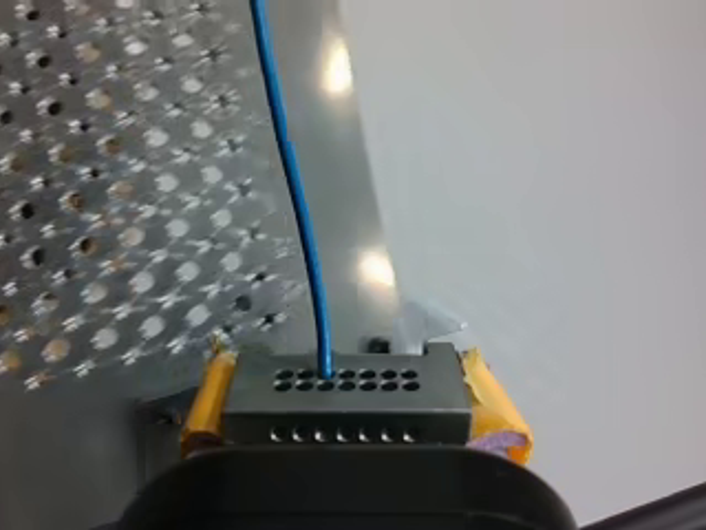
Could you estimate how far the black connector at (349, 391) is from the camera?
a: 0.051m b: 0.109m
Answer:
b
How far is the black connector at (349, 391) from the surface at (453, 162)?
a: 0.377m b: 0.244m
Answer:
b
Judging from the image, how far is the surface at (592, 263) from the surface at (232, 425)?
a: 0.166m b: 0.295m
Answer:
b
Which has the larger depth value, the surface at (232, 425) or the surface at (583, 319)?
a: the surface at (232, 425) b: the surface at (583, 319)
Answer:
b
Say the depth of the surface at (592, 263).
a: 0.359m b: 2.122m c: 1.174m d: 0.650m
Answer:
a
